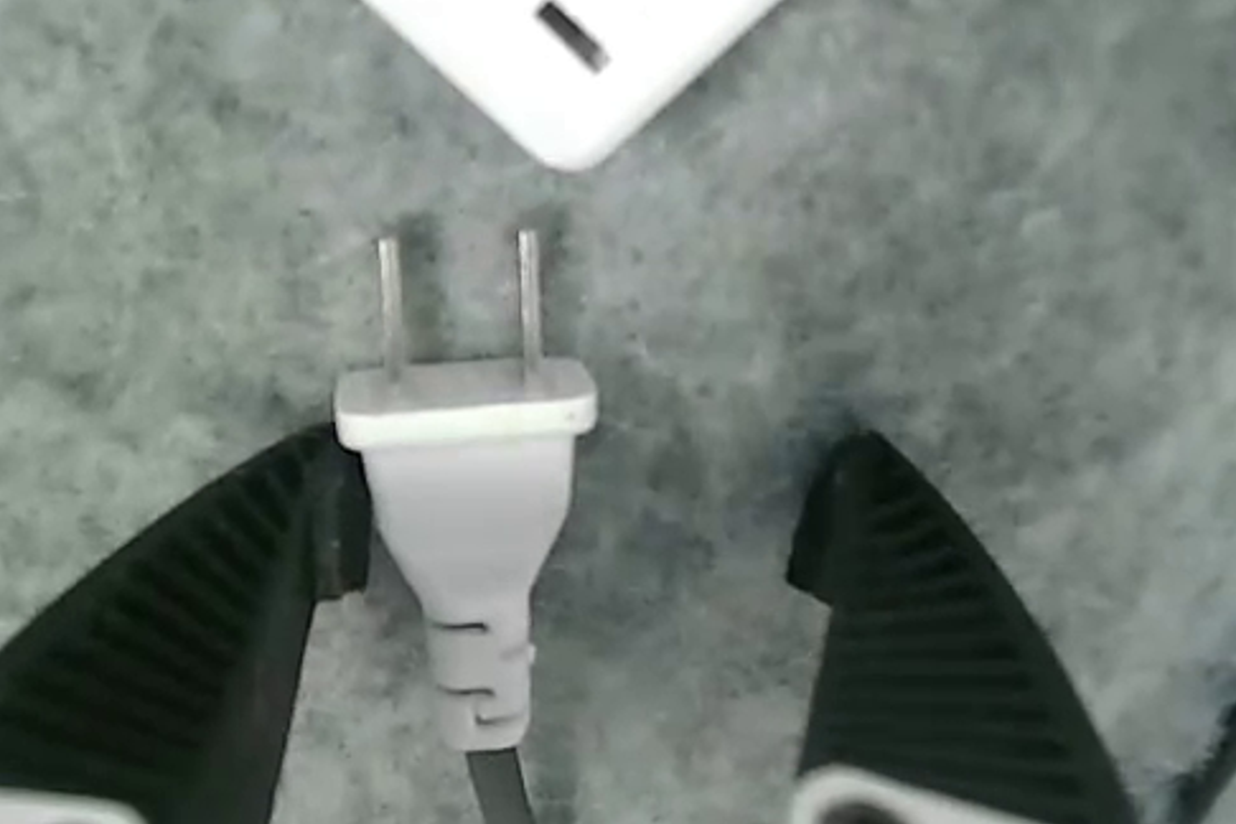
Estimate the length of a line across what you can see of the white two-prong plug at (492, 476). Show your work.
True size ~ 1.9 cm
Endpoints: (378, 517), (573, 449)
Size in pixels = sqrt((573 - 378)**2 + (517 - 449)**2) = 207 px
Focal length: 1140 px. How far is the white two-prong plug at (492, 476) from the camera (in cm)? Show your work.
Distance = focal length * true size / size in pixels = 1140 * 1.9 / 207 = 10.5 cm
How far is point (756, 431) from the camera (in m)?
0.118
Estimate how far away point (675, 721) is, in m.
0.133
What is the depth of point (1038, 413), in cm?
11.8
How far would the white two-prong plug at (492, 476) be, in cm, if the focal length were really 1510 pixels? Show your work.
Distance = focal length * true size / size in pixels = 1510 * 1.9 / 207 = 13.9 cm
